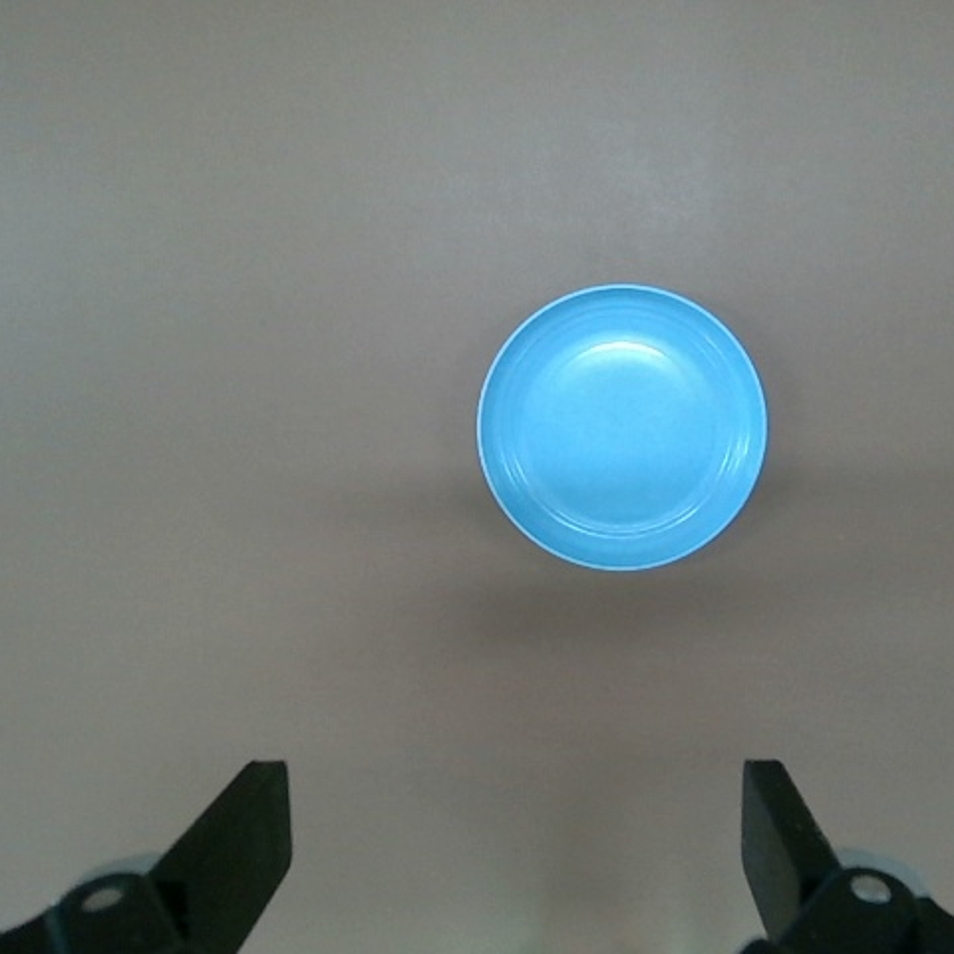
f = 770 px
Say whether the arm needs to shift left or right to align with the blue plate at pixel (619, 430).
Right.
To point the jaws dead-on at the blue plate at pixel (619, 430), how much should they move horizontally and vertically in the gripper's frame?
Right 47 mm, then up 68 mm.
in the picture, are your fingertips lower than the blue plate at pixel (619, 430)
Yes.
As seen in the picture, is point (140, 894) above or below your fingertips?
Below.
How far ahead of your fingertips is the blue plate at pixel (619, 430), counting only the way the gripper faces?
389 mm.
